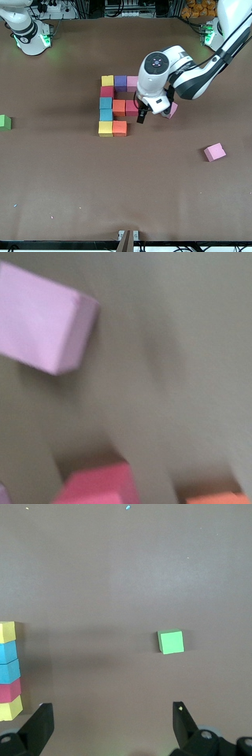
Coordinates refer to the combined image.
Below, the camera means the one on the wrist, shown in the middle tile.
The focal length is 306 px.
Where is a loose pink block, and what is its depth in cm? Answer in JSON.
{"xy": [35, 328], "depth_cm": 22.3}
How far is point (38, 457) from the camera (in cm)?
30.8
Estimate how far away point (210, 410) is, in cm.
29.4
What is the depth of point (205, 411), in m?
0.29
